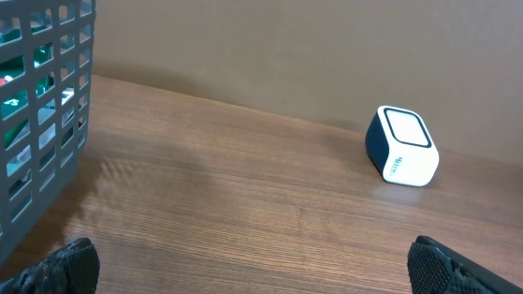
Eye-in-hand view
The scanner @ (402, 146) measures one hundred nineteen millimetres across.
